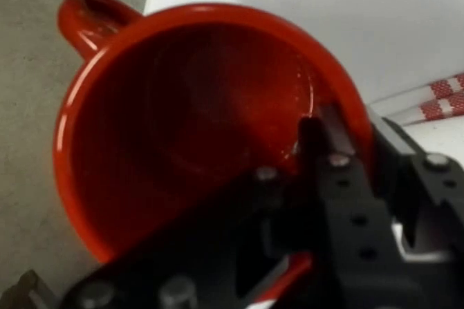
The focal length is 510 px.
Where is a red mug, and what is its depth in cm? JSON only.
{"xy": [201, 79], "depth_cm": 20.3}
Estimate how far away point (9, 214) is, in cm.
123.0
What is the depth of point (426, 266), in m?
0.095
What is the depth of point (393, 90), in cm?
28.4
